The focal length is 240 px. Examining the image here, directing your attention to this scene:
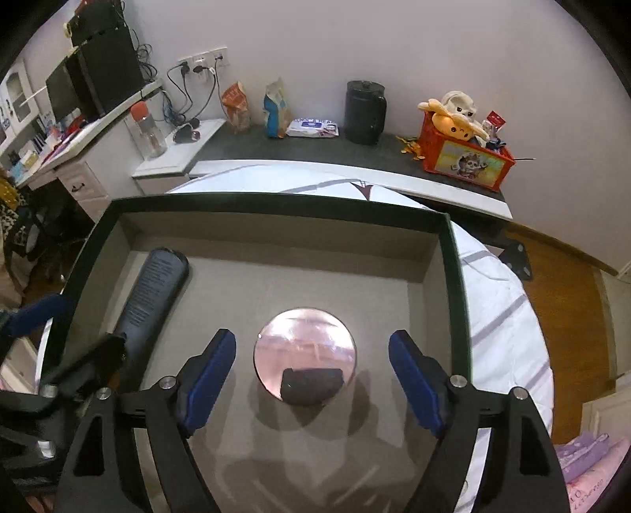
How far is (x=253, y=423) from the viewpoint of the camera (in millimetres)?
128

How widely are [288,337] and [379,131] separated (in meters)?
0.847

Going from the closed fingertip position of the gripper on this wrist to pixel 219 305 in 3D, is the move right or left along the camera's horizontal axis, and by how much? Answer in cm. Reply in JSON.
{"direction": "left", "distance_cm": 6.9}

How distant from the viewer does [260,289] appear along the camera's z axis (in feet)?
0.574

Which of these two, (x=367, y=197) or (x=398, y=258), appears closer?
(x=398, y=258)

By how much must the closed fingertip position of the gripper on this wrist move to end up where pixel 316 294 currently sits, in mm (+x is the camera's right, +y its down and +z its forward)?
(3, -19, 42)

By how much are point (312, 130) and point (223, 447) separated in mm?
925

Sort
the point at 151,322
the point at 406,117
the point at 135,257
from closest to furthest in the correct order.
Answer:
the point at 151,322 → the point at 135,257 → the point at 406,117

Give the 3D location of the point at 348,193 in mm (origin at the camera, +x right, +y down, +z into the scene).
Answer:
(36, -74, 225)

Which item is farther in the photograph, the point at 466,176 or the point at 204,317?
the point at 466,176

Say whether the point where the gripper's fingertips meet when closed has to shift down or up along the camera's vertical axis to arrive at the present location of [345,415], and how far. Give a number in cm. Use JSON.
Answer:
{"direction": "down", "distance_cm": 5.3}

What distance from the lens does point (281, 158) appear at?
75.0 cm

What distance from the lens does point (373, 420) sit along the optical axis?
12.7 centimetres

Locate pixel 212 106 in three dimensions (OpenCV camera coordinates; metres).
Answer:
(-0.434, -0.720, 0.830)

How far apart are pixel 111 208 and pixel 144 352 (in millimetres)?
133

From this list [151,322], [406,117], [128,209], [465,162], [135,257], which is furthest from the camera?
[406,117]

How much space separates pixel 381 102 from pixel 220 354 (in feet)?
2.669

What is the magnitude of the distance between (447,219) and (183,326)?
198mm

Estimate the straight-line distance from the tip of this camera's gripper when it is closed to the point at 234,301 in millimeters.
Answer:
72

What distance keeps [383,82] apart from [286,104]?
0.381 m

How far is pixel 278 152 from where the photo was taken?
770 millimetres

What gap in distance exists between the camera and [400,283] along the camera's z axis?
173 millimetres

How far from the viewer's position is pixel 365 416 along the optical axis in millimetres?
129

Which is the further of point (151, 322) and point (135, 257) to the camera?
point (135, 257)

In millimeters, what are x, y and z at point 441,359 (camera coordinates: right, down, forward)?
(75, 51, 118)

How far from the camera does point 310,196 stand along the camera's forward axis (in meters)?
0.146

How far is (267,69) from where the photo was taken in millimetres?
678
